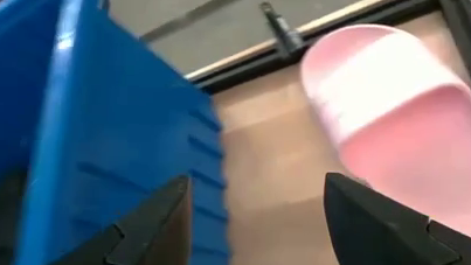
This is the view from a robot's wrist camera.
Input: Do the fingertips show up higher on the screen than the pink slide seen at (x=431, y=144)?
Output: No.
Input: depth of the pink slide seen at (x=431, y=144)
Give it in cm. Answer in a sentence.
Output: The pink slide seen at (x=431, y=144) has a depth from the camera of 26.7 cm.
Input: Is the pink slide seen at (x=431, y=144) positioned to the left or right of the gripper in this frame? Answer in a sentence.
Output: The side of the gripper that the pink slide seen at (x=431, y=144) is on is the right.
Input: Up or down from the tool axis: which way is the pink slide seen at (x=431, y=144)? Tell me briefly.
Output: It's down.
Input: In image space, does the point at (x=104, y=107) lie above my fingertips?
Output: Yes.
